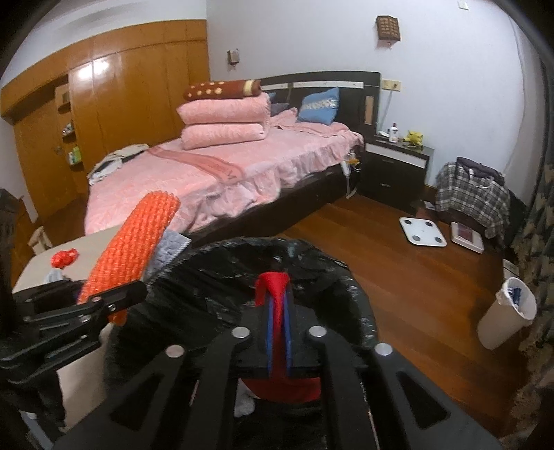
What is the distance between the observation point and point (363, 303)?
220 mm

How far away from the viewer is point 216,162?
991 mm

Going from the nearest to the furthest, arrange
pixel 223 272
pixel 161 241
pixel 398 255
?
1. pixel 223 272
2. pixel 161 241
3. pixel 398 255

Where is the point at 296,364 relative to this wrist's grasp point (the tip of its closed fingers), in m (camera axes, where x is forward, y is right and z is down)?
(-0.064, 0.005, 0.008)

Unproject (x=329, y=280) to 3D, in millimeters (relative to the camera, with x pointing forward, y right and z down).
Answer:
(257, 64, 55)

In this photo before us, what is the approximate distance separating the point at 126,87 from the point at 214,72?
147.6 centimetres

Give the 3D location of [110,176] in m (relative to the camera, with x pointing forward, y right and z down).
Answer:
(1.138, -1.196, -0.432)

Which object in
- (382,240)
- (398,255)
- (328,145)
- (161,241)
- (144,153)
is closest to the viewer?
(161,241)

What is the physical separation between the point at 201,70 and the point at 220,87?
2544 millimetres

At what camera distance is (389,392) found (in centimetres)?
4.5

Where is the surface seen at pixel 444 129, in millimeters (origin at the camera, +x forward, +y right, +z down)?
(1114, 1302, -836)

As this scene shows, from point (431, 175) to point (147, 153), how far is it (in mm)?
2451

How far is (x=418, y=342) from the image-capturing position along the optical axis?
0.624 m

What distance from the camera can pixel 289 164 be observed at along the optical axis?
1100mm

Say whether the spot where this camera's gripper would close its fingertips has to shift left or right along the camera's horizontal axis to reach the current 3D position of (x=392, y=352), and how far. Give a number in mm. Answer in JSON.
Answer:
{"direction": "right", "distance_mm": 41}

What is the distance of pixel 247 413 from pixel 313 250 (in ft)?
0.958

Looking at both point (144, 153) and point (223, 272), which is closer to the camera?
point (223, 272)

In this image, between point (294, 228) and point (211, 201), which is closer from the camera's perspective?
point (211, 201)

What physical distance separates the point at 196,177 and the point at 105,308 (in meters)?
0.851

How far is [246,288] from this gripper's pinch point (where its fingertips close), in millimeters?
245

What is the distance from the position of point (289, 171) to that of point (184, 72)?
3088 mm

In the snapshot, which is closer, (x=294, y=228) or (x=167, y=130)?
(x=294, y=228)

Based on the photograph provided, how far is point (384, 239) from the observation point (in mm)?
1149

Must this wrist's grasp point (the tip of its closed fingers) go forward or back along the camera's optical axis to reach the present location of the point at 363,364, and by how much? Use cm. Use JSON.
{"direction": "back", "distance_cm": 6.5}

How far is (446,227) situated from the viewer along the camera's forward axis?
119.4cm

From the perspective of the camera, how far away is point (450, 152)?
116.6 centimetres

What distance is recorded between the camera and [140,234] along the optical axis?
0.498 ft
